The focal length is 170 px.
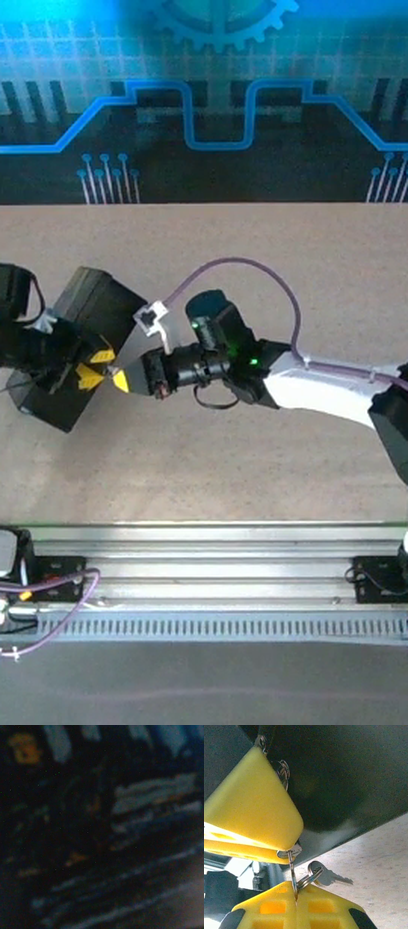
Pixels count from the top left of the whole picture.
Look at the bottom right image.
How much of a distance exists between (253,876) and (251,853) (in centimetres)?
39.4

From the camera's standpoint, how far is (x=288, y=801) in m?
0.06

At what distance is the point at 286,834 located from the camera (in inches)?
2.51

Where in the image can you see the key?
[292,874]

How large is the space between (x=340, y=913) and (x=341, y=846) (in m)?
0.24

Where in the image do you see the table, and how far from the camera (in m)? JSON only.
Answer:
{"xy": [394, 865], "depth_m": 0.221}

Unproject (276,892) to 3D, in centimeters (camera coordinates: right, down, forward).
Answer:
(-1.3, 3.0, 7.6)

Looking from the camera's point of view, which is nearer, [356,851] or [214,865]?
[356,851]

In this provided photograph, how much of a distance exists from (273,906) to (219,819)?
0.149 feet

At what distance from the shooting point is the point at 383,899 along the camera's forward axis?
0.705 ft

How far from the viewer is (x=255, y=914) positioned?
0.06 meters

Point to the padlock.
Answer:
(289, 851)

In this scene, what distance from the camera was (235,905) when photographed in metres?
0.30

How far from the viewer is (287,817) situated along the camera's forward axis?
6.3cm

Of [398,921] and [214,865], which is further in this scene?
[214,865]

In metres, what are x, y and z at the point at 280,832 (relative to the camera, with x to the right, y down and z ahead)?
(-0.010, 0.002, 0.062)

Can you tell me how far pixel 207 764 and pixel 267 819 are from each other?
2.7 centimetres

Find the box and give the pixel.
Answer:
(348,776)

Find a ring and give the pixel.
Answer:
[313,876]

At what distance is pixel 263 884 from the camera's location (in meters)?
0.40

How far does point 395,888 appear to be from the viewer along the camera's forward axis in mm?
211

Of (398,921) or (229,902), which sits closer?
(398,921)
